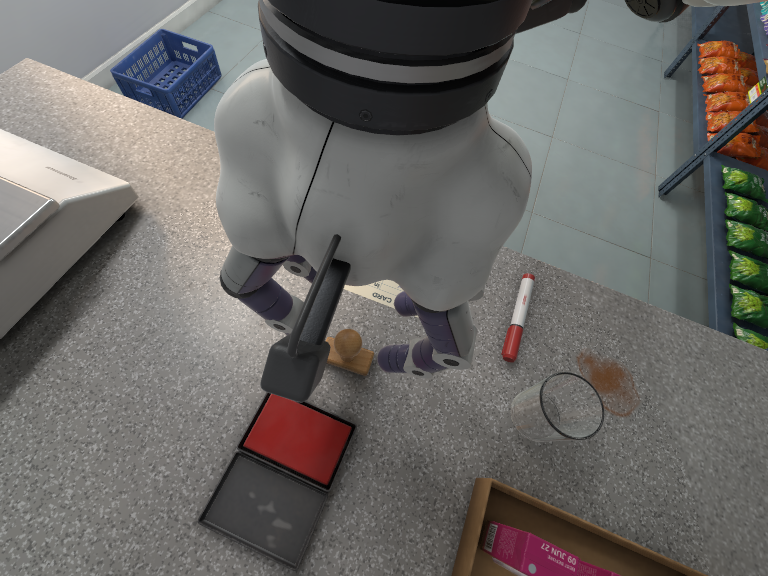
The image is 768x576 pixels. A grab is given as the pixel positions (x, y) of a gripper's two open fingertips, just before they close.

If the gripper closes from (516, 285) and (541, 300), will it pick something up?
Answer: No

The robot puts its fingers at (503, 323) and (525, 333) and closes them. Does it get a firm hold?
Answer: Yes

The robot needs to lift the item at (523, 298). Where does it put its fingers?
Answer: [[504, 312], [529, 322]]

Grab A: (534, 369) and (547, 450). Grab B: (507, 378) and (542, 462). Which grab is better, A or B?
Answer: A

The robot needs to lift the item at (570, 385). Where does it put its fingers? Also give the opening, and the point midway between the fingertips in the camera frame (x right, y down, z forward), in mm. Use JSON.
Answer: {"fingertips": [[539, 369], [575, 452]], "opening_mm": 89, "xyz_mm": [190, 133, 402]}

